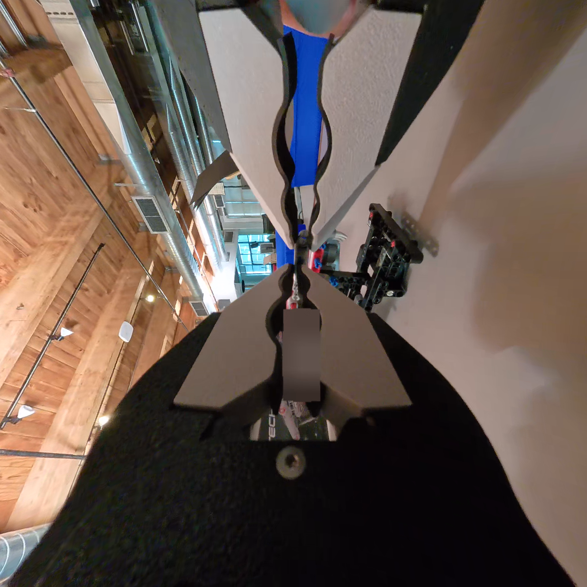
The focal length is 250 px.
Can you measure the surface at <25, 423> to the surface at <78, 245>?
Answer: 191.8 centimeters
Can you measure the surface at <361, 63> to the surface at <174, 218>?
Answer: 475.9 centimeters
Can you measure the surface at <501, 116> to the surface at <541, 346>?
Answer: 9.7 centimeters
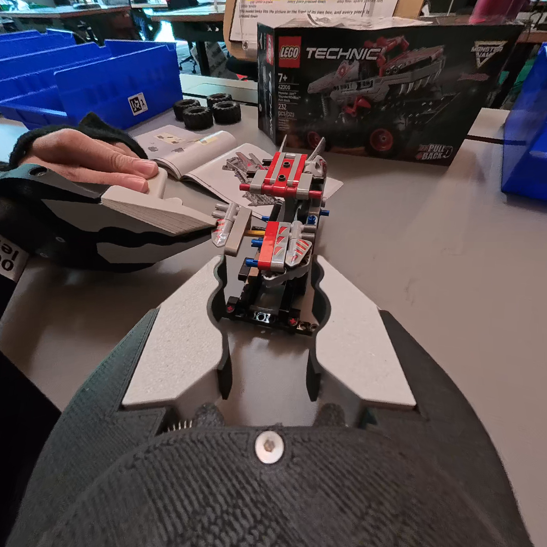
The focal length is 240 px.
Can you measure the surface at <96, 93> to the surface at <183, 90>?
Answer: 30.9 centimeters
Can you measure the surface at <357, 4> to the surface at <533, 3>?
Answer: 310.0 centimeters
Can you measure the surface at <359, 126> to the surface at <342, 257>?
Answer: 23.0 centimeters
